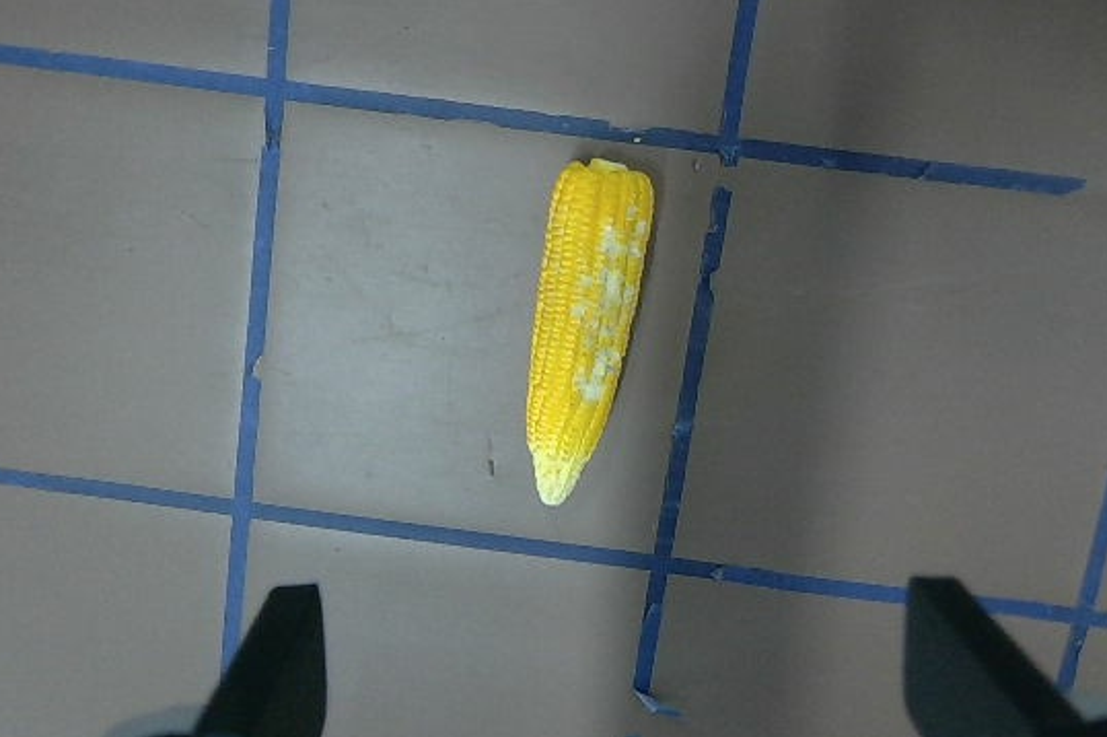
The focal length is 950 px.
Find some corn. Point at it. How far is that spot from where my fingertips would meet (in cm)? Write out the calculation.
Where the fingertips would meet: pixel (606, 603), depth ≈ 16.0 cm
Corn: pixel (601, 206), depth ≈ 46.1 cm
Forward = object depth − fingertip depth = 46.1 − 16.0 = 30.1 cm
Right of the fingertips ≈ 2.1 cm
Down from the fingertips ≈ -8.4 cm
Distance = √(forward² + right² + down²) = √(30.1² + 2.1² + (-8.4)²) = 31.3 cm
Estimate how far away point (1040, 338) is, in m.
0.51
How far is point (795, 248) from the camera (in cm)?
50.6
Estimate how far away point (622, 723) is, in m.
0.56
